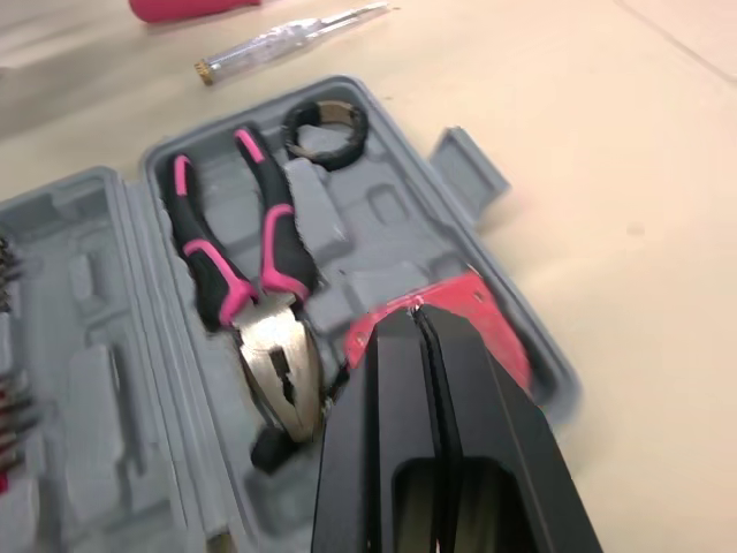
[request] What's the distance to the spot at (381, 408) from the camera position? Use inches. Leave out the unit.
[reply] 2.5
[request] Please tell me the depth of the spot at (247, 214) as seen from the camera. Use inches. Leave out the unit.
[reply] 8.6
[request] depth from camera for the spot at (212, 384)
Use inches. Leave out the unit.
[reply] 6.8
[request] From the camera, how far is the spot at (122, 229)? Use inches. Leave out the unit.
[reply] 8.1
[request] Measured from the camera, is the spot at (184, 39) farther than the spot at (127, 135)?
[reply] yep
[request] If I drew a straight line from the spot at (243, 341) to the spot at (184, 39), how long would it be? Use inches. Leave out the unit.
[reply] 9.8
